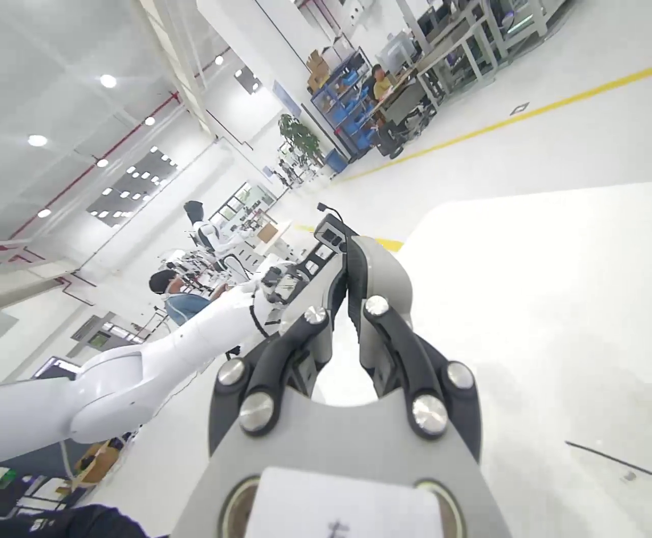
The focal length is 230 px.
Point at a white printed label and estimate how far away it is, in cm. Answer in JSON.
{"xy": [295, 503], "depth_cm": 4.5}
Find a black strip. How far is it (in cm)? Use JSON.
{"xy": [569, 443], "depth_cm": 22.6}
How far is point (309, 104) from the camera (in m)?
4.584
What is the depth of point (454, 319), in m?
0.399
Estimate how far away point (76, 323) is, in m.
4.818
